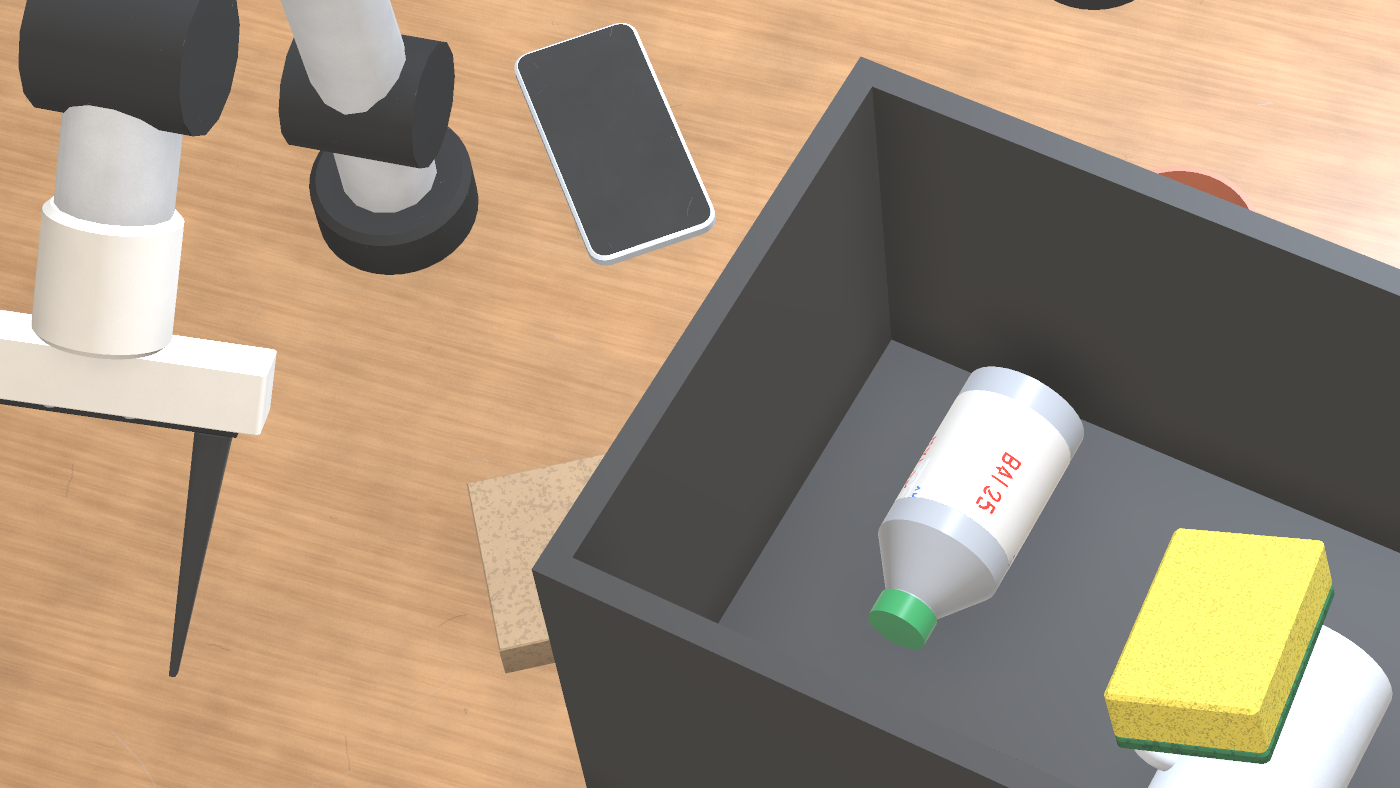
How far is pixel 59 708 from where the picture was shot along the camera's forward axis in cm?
184.2

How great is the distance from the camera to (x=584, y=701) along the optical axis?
1.701 m

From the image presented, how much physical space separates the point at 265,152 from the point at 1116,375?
485 millimetres

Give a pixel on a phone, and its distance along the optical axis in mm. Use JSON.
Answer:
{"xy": [614, 144], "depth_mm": 1980}

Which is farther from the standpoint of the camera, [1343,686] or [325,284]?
[325,284]

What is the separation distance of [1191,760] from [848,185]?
30.7cm

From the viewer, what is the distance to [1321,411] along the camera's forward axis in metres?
1.753

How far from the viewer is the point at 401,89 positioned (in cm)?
185.4

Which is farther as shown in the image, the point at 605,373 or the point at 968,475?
the point at 605,373

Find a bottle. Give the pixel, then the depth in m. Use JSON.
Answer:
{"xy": [971, 501], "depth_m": 1.785}

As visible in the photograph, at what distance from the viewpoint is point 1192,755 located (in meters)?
1.654

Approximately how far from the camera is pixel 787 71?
200.6cm

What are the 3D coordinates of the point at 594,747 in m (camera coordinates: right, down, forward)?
(-0.049, 0.163, 1.742)

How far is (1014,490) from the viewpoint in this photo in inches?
70.66

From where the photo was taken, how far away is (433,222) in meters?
1.933

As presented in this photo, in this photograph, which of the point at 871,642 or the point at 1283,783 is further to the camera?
the point at 871,642

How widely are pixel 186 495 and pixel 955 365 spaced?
1.287ft

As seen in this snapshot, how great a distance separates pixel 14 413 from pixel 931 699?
49.9cm

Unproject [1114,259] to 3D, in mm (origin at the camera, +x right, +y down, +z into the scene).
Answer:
(191, -62, 1739)
